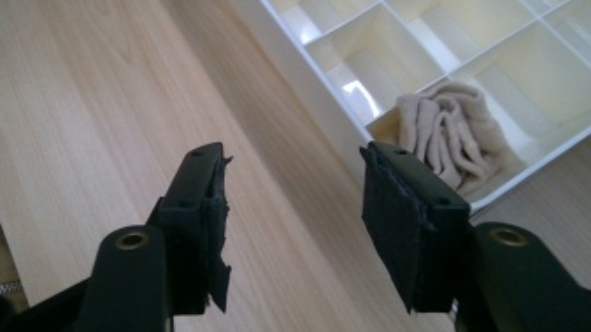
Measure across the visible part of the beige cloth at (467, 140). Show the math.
Real size ≈ 5.8 cm
Opposite edges: (409, 95), (499, 166)
Apparent size = √((499 − 409)² + (166 − 95)²) = 115 px
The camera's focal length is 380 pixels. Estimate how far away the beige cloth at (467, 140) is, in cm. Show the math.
Depth = focal length × real size / apparent size = 380 × 5.8 / 115 = 19.2 cm
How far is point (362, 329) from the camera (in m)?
0.214
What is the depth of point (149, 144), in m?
0.258
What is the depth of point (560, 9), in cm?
22.2
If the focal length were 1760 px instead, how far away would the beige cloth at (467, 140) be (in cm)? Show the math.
Depth = focal length × real size / apparent size = 1760 × 5.8 / 115 = 88.8 cm
